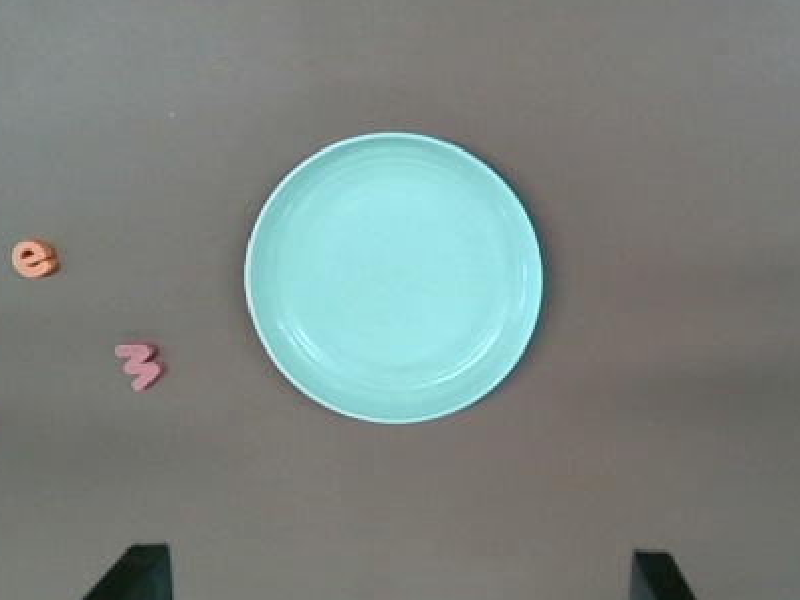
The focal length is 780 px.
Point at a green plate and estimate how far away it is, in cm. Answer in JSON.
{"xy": [394, 277], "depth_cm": 54.4}
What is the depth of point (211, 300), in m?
0.55
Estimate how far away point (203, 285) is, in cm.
55.1
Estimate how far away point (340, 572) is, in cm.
59.6
